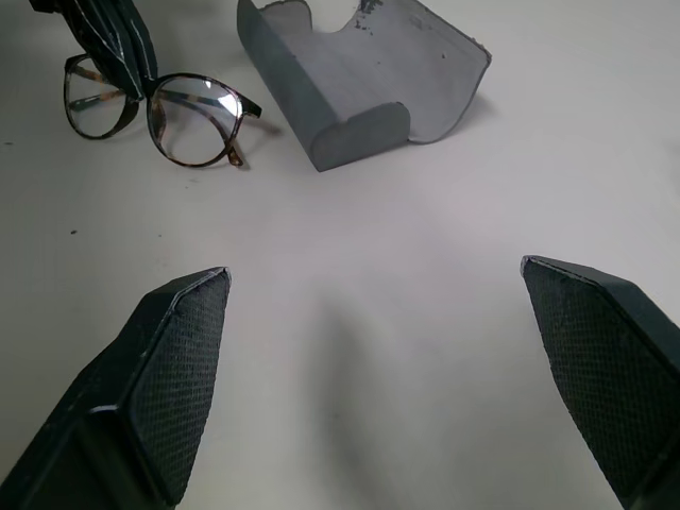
- Could you estimate how far the surface at column 190, row 404 is from the camera? Use mm.
- 74 millimetres
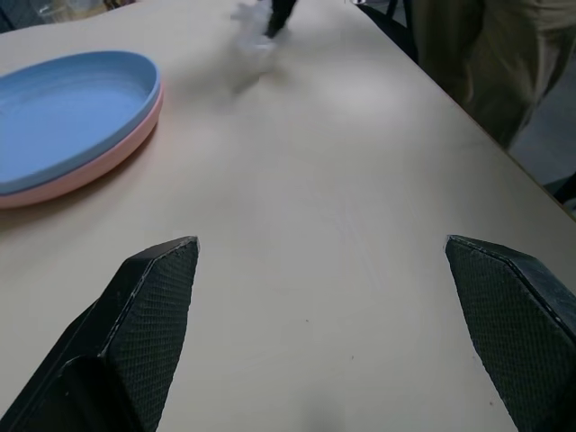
- Could you estimate how far the surface at column 424, row 79 is from the camera? Use mm.
- 293 millimetres
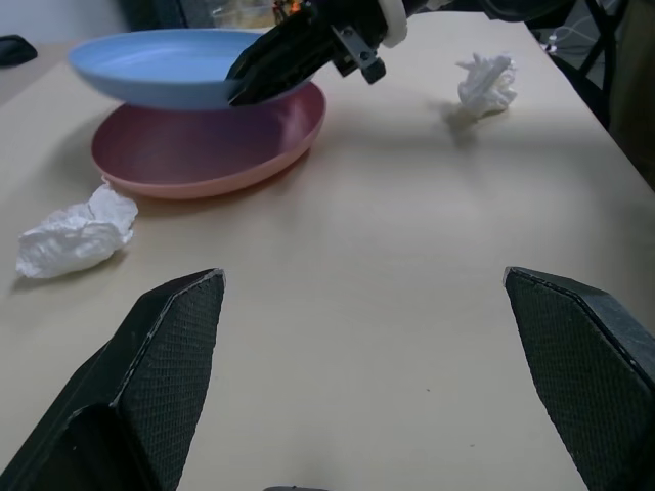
- Could you estimate how far the surface at column 127, row 349 is from the camera? Use mm.
- 63 millimetres
